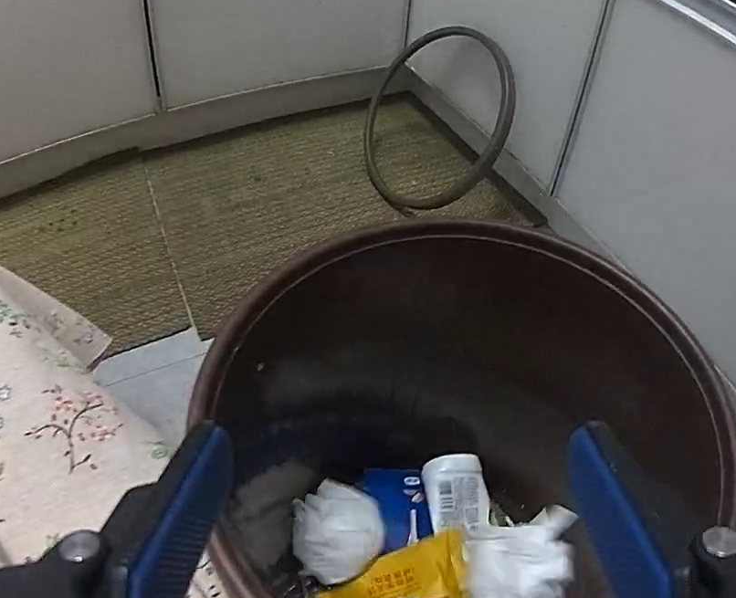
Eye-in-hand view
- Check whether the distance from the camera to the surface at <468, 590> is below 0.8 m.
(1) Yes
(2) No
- 1
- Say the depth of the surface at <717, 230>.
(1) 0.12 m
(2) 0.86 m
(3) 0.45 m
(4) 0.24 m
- 3
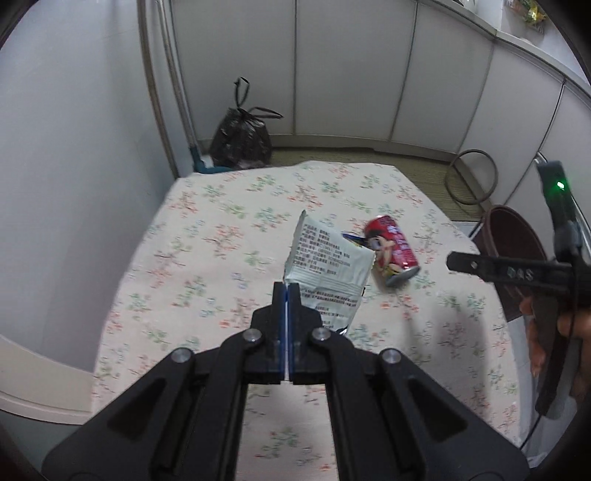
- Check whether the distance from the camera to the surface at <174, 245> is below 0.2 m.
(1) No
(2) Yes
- 1
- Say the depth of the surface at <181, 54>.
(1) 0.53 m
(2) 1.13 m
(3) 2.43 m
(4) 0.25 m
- 1
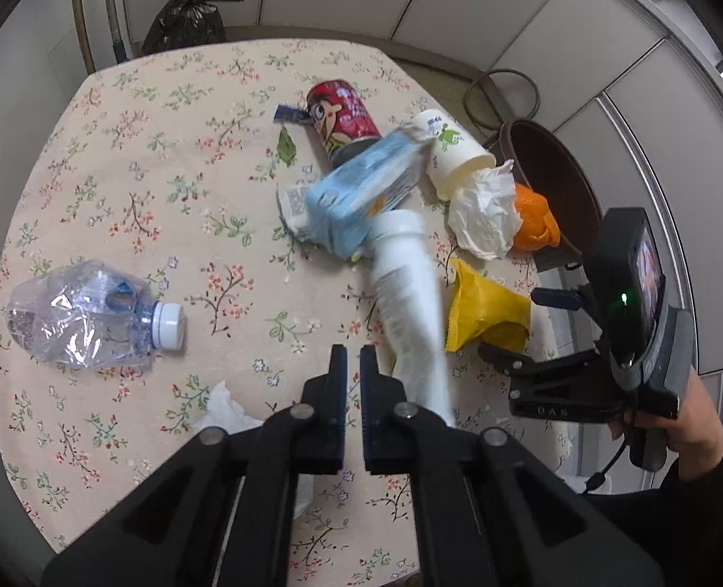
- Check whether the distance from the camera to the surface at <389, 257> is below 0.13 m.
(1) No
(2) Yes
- 1
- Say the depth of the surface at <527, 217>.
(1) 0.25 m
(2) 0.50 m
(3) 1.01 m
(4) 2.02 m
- 1
